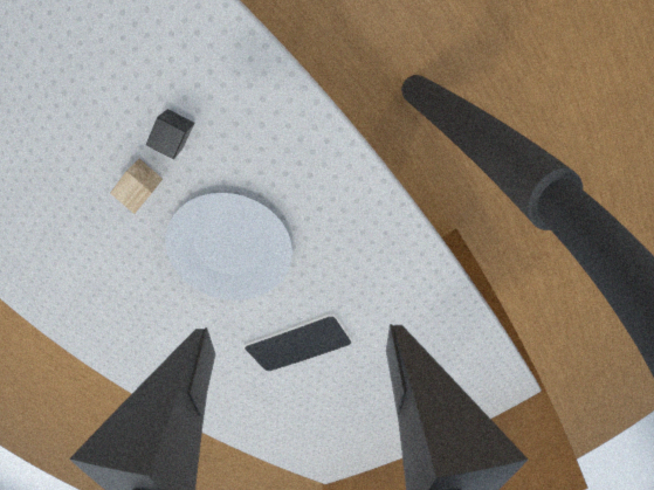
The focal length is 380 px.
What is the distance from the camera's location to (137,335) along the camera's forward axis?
53.6 centimetres

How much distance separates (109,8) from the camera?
28.3 cm

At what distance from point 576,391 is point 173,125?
2784 millimetres

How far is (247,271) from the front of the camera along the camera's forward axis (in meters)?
0.470

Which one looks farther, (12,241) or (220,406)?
(220,406)

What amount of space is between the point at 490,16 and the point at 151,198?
1.020m

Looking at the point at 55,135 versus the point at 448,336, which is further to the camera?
the point at 448,336

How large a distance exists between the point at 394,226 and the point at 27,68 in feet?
1.590

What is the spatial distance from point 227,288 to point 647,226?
1849 mm

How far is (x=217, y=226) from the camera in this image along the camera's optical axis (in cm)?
43.0

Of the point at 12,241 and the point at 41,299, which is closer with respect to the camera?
the point at 12,241

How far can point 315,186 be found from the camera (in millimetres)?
413

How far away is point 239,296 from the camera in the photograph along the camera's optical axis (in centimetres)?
47.8

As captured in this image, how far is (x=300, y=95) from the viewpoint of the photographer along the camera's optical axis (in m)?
0.355

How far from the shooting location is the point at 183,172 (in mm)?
393

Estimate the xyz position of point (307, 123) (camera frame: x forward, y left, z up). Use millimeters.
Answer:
(372, 20, 125)

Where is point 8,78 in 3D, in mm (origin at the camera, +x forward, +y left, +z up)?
(302, 378, 198)
